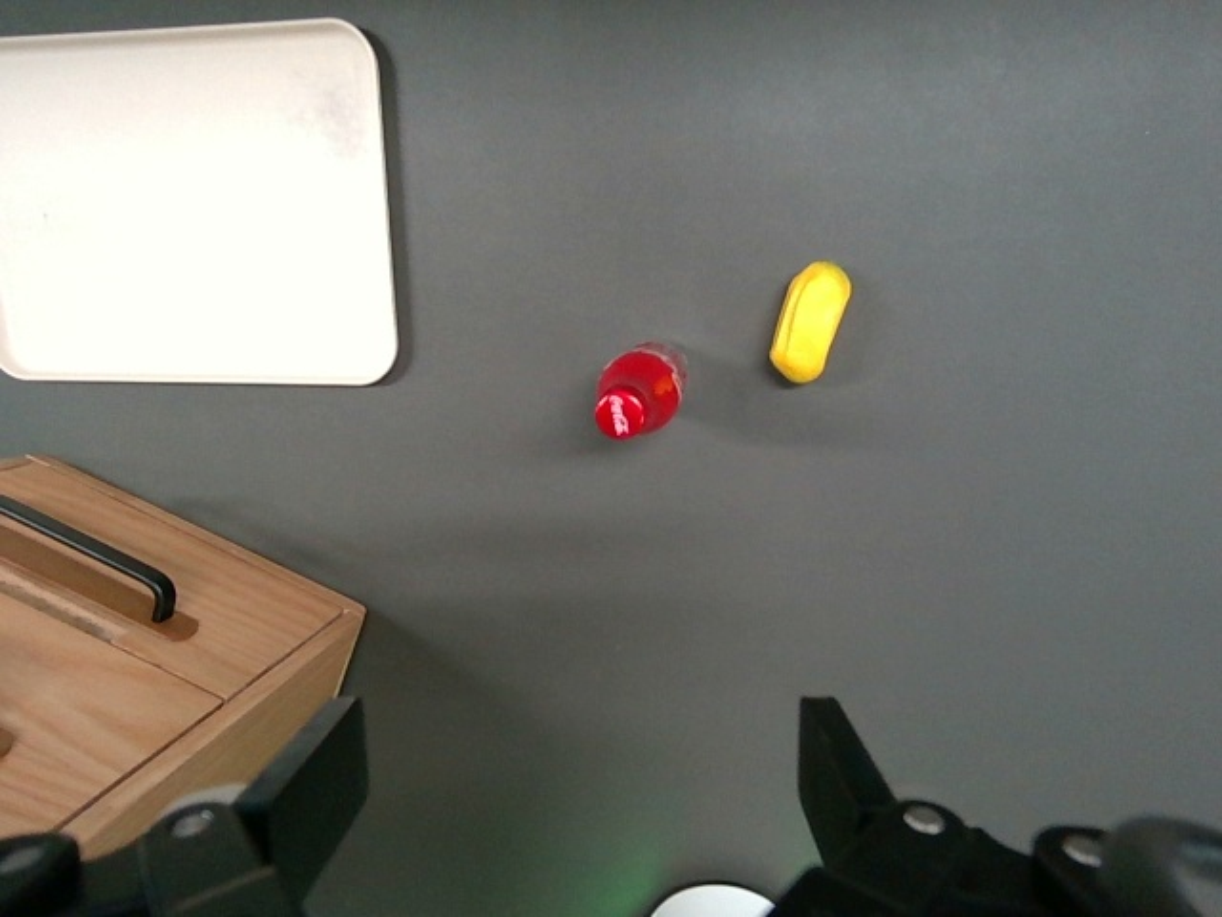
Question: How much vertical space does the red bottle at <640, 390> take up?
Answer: about 7.2 in

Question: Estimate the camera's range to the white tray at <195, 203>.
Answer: about 22.8 in

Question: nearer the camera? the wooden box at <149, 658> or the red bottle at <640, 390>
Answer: the red bottle

